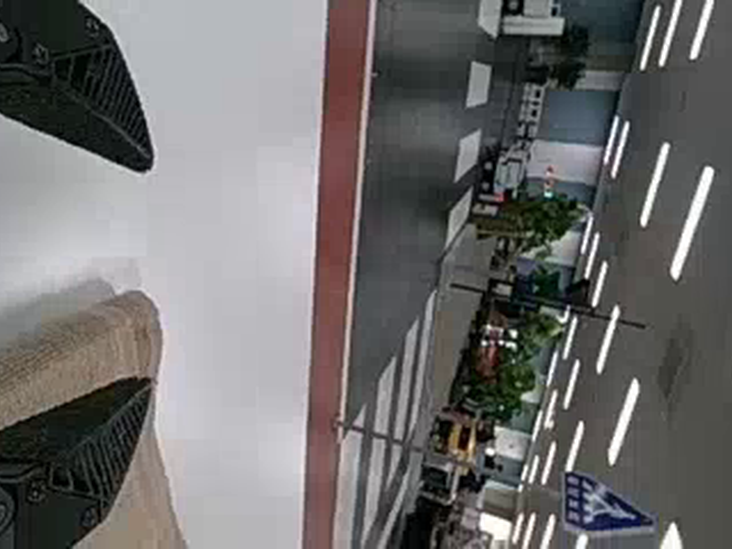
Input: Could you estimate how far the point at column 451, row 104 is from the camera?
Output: That's 5.45 m.
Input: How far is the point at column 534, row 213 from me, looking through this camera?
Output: Depth: 9.15 m.
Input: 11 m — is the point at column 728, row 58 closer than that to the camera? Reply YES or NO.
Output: YES
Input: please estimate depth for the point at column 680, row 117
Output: Its depth is about 7.25 m.
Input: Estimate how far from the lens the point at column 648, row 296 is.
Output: Looks like 6.98 m.
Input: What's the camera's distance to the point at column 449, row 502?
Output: Roughly 8.35 m from the viewpoint.
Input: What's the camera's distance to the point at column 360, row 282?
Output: Somewhere near 3.67 m.
